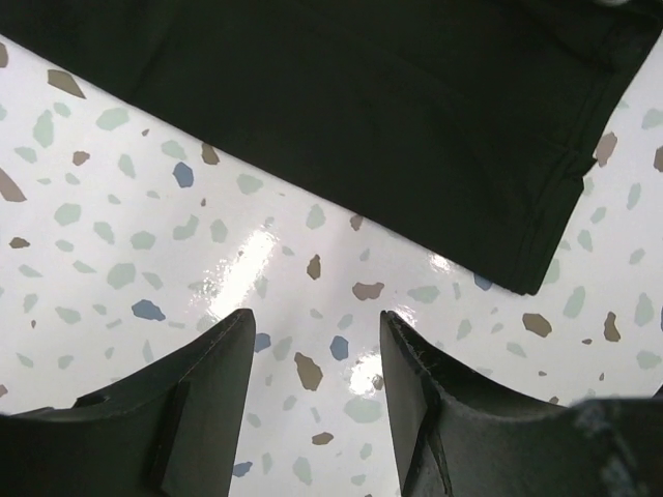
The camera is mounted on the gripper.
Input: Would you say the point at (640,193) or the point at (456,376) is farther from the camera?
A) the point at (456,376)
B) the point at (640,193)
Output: B) the point at (640,193)
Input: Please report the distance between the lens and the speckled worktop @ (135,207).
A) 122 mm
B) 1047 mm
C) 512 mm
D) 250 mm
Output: D) 250 mm
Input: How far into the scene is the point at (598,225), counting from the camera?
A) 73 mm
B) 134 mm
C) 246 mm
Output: C) 246 mm
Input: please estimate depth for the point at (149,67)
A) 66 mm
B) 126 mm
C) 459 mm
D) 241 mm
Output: D) 241 mm
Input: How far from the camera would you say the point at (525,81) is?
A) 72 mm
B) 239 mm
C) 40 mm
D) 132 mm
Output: B) 239 mm
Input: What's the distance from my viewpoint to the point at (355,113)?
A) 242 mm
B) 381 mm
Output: A) 242 mm
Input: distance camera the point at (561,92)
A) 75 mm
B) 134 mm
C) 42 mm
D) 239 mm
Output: D) 239 mm
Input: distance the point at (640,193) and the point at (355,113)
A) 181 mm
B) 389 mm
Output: A) 181 mm
